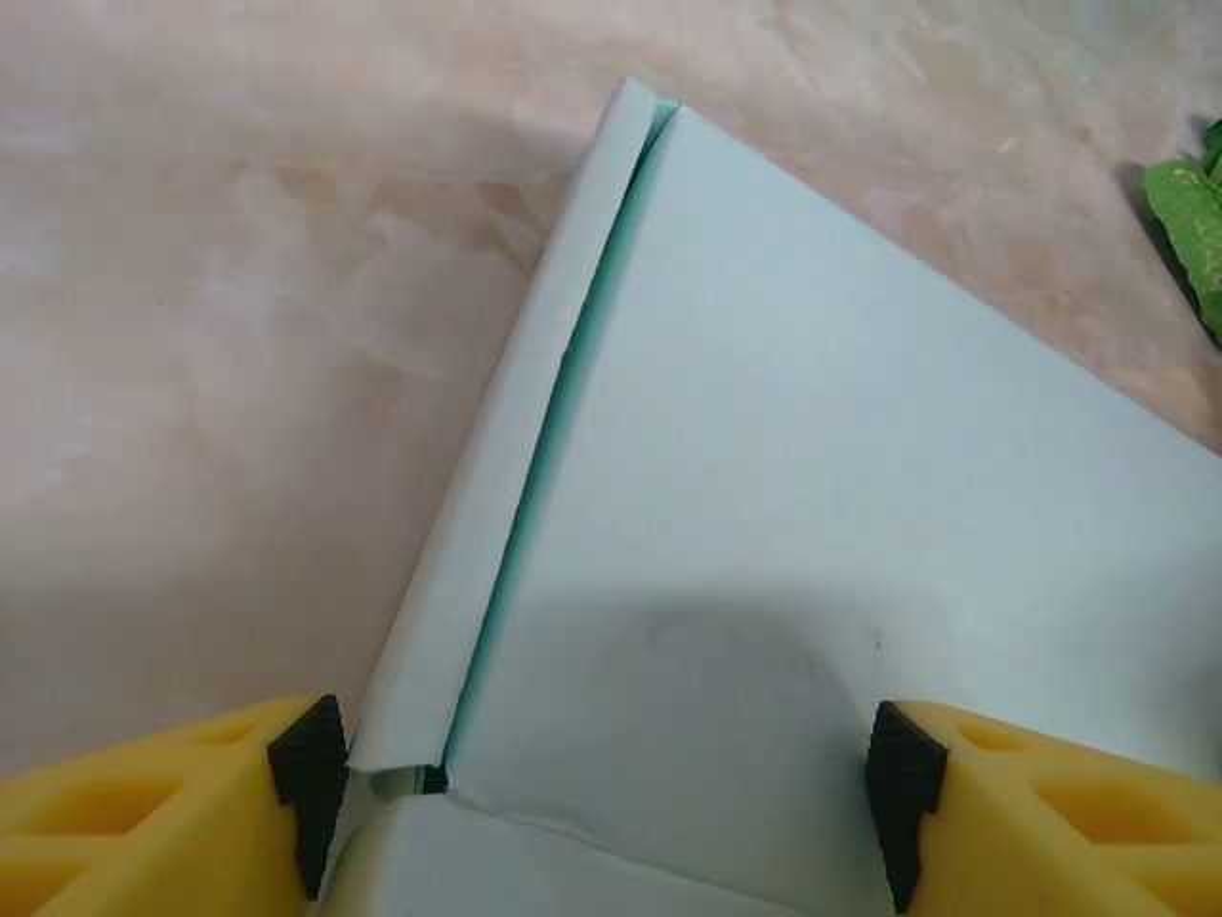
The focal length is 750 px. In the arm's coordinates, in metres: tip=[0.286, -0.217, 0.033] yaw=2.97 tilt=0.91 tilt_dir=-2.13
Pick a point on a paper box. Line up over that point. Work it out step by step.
Paper box: pixel (802, 497)
Where the gripper would land: (604, 739)
Offset right in the image ≈ 0.021 m
Offset up in the image ≈ 0.030 m
Image right, in the arm's axes = (cos(yaw), sin(yaw)) = (cos(2.97), sin(2.97)) = (-0.985, 0.171)
Image up, in the arm's axes = (-sin(yaw), cos(yaw)) = (-0.171, -0.985)
Move = offset right * image right + offset up * image up = 0.021 * (-0.985, 0.171) + 0.030 * (-0.171, -0.985) = (-0.026, -0.026) m
Goal = tip + move = (0.286, -0.217) + (-0.026, -0.026) = (0.260, -0.243) m
Distance to move = sqrt((-0.026)^2 + (-0.026)^2) = 0.037 m
Lined up before the move (within 0.02 m)? 0.037 >= 0.02, so no
